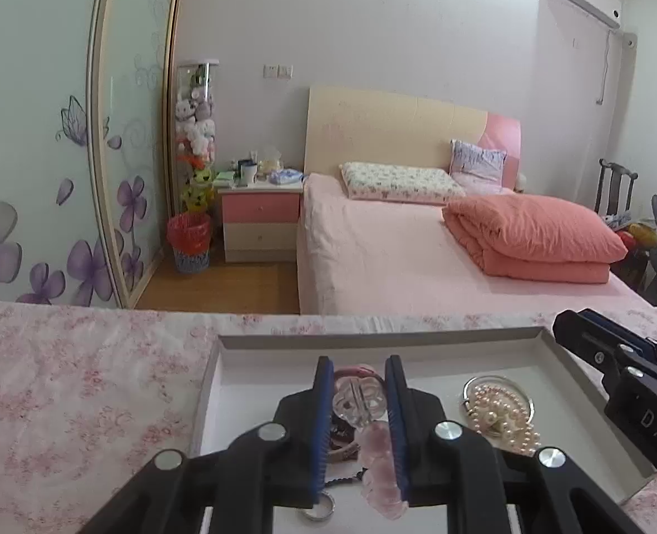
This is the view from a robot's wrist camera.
Q1. i need the depth for the white tray near (568, 362)
Use m. Return JSON.
A1. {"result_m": 0.3}

Q2. i need the depth for the spot at (345, 176)
Use m. Return JSON.
A2. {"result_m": 1.9}

Q3. i need the depth for the spot at (631, 145)
Use m. Return JSON.
A3. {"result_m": 1.9}

Q4. i need the depth for the spot at (155, 265)
Use m. Return JSON.
A4. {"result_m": 1.8}

Q5. i need the depth for the spot at (564, 257)
Use m. Return JSON.
A5. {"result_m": 1.0}

